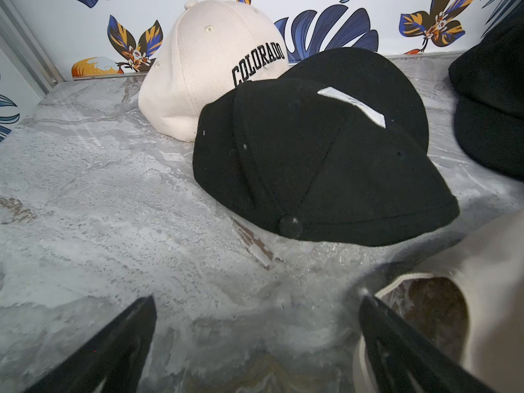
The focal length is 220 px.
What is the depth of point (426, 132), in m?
0.220
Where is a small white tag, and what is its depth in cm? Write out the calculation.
Pixel: (329, 92)
Edges: (323, 89), (385, 121)
Span in pixels = √((385 - 323)² + (121 - 89)²) = 70 px
True span ≈ 4.6 cm
Depth = focal length · true span / span in pixels = 220 · 4.6 / 70 = 14.5 cm
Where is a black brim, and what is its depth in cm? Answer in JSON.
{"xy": [484, 141], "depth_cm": 22.9}
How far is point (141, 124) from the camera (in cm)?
27.5
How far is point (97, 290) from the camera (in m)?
0.153
